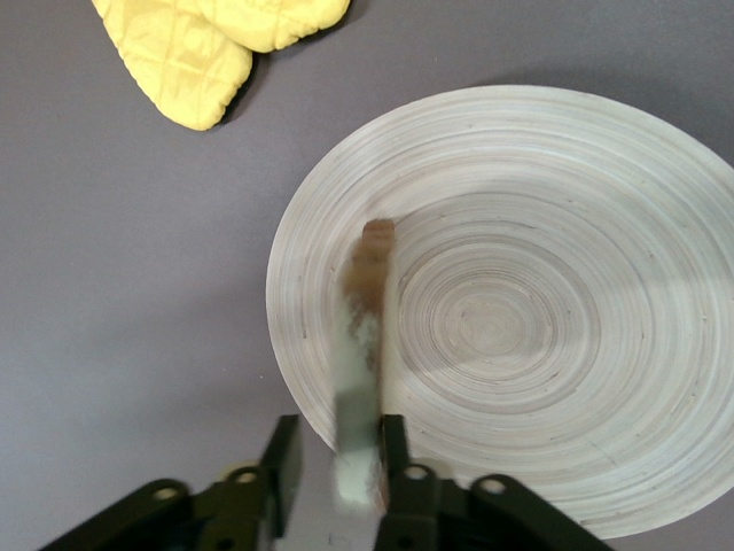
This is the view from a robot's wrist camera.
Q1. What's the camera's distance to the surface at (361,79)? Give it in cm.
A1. about 27.2 cm

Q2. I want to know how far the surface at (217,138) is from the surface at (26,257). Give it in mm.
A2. about 274 mm

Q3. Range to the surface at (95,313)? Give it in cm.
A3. about 44.0 cm

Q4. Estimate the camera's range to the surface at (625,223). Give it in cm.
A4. about 22.9 cm

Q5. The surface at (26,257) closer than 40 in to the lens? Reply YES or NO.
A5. YES

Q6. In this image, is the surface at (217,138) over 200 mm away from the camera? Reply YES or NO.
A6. YES

